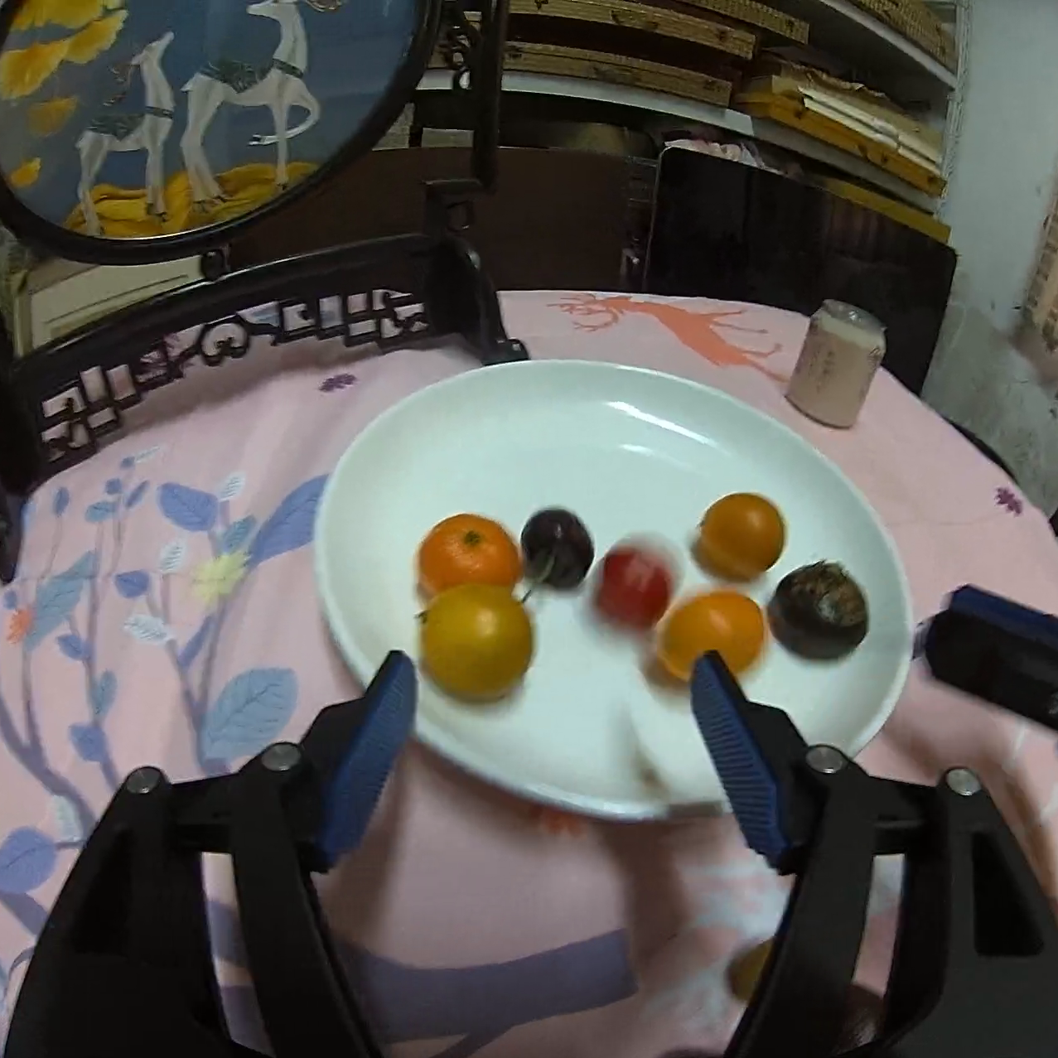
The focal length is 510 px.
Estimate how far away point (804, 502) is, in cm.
25.4
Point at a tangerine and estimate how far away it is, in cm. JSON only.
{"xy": [469, 552], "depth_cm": 17.5}
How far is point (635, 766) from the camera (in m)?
0.15
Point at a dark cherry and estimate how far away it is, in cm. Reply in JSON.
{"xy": [556, 548], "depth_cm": 19.1}
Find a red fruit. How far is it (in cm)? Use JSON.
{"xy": [635, 585], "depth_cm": 17.3}
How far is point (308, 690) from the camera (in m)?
0.16
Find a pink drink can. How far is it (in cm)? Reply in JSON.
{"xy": [838, 365], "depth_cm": 32.5}
